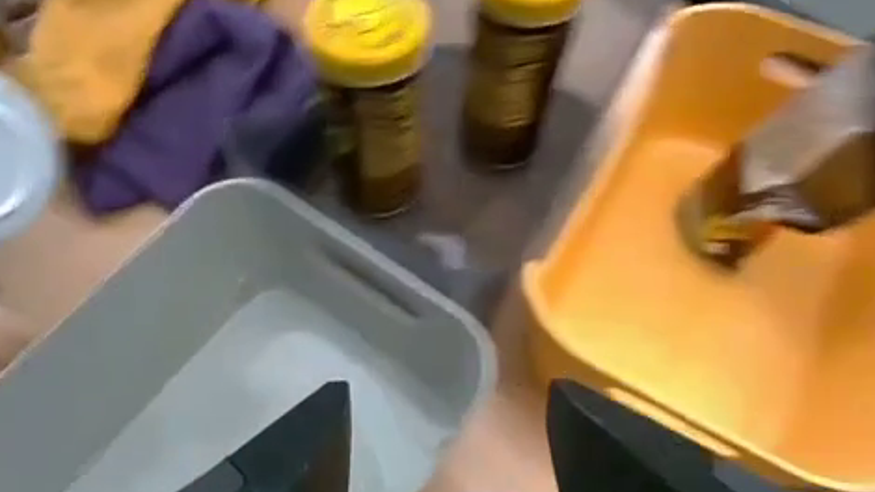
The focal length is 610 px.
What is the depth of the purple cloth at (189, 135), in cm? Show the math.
Actual span ≈ 11.9 cm
Opposite edges: (146, 200), (269, 20)
Span in pixels = √((269 − 146)² + (200 − 20)²) = 218 px
Distance = focal length × actual span ÷ span in pixels = 610 × 11.9 ÷ 218 = 33.3 cm
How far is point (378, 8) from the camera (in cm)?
24.1
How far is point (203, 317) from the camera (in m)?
0.286
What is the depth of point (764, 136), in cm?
27.9
